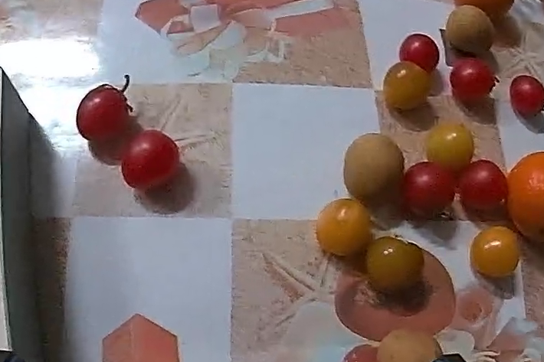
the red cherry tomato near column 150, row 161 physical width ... 2.4 centimeters
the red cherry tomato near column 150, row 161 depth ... 17.9 centimeters
